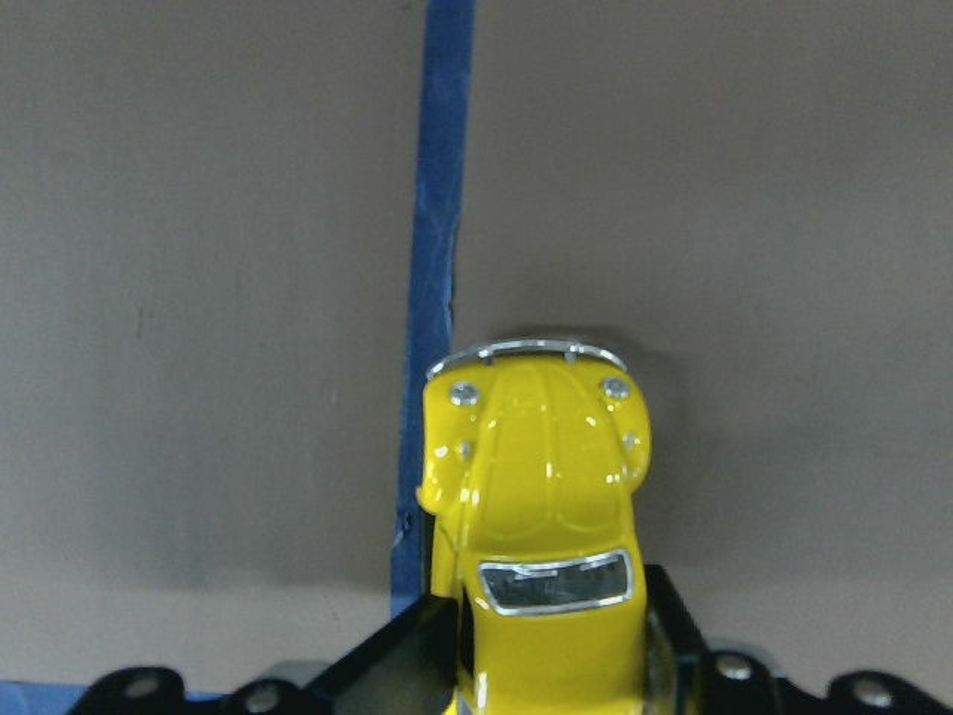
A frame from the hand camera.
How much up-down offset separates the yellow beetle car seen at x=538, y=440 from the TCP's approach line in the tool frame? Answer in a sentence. Seen from the wrist camera, the yellow beetle car seen at x=538, y=440 sits off the gripper axis vertically, at 0.045 m up.
